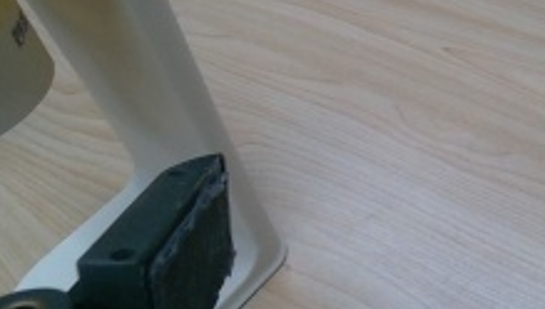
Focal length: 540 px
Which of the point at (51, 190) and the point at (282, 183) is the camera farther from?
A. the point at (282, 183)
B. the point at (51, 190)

B.

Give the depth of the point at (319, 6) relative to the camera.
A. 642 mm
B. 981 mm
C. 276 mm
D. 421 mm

D.

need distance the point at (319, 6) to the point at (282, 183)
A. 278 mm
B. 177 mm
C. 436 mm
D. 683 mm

B.

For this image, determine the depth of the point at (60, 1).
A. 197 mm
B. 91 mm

A.

